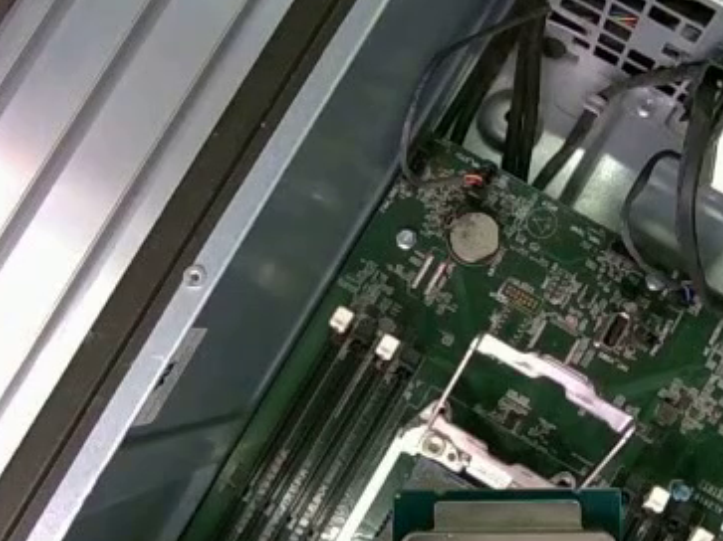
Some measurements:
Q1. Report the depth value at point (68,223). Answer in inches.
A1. 14.6 inches

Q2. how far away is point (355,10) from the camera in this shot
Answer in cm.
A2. 17.5 centimeters

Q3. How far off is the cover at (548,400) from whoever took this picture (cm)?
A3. 30.4 centimeters

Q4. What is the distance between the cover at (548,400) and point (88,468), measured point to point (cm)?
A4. 18.5 centimeters

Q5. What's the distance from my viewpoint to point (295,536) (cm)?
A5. 31.3 centimeters

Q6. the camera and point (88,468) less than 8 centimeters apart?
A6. no

